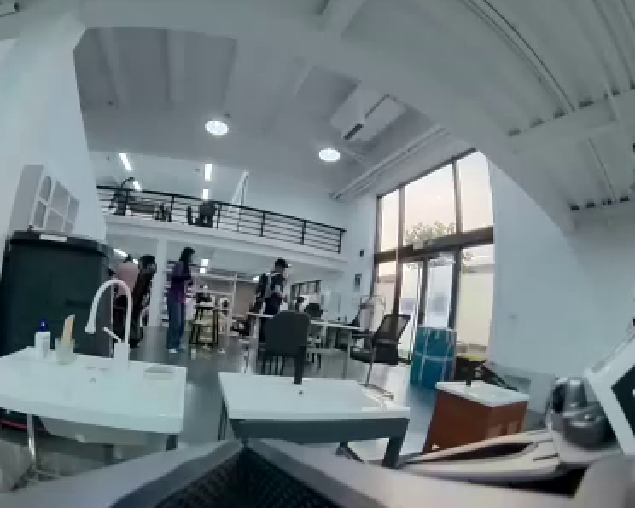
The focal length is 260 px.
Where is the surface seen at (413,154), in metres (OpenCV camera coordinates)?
(2.100, -2.157, 5.724)

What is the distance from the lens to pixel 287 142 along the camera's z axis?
637.5 cm

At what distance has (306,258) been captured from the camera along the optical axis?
22.582 ft

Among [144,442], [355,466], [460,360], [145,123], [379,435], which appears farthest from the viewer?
[145,123]

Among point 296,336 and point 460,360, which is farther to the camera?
point 460,360

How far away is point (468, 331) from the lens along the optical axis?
4382 millimetres

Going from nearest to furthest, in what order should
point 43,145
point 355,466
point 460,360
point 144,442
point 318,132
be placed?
point 355,466, point 144,442, point 43,145, point 460,360, point 318,132

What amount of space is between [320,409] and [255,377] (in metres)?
0.362

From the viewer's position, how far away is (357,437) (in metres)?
0.760

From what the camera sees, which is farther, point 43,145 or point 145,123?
point 145,123

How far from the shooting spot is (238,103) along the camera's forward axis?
16.800ft

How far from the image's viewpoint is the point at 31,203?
1387 mm

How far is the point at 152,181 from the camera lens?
548.7 centimetres

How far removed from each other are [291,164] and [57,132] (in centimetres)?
527.0

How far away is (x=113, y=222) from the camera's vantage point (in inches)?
182.94

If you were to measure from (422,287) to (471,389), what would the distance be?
162.96 inches

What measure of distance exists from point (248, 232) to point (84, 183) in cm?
401.8

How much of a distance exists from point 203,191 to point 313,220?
9.654 ft

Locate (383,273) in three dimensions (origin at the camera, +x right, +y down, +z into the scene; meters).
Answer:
(1.574, 0.438, 6.366)

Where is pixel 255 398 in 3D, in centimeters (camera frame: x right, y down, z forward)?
(-18.5, 46.8, 73.2)

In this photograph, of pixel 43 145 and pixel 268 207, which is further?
pixel 268 207

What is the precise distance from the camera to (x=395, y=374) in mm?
3961

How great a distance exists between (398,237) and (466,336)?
2.701 m
